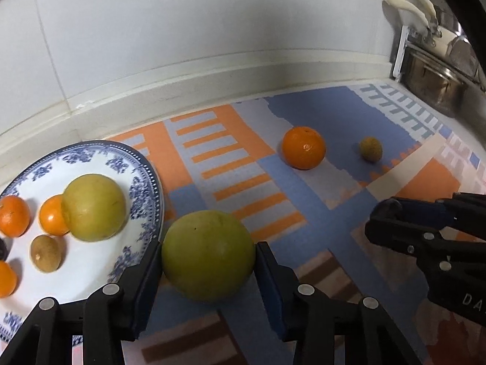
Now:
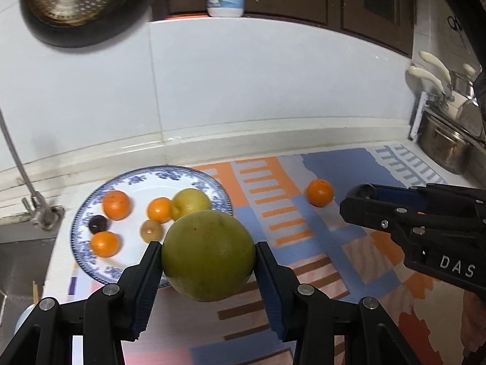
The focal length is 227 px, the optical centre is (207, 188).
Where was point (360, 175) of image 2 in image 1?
[349, 117]
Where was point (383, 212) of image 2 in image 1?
on the gripper
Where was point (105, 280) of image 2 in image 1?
[4, 334]
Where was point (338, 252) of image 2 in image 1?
[347, 244]
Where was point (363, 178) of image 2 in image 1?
[354, 122]
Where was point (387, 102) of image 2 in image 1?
[364, 34]
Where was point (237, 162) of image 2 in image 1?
[173, 119]
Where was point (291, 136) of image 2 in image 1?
[247, 76]
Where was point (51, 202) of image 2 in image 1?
out of view
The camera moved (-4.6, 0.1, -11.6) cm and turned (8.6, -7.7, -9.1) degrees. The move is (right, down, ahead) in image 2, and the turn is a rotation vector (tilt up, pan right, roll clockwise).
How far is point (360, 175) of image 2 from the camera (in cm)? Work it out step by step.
In image 1: (349, 117)
Lens distortion: too large to triangulate
Estimated depth ≈ 35.2 cm
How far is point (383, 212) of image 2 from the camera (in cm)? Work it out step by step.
In image 1: it moves with the camera, so can't triangulate
Estimated depth ≈ 10.9 cm
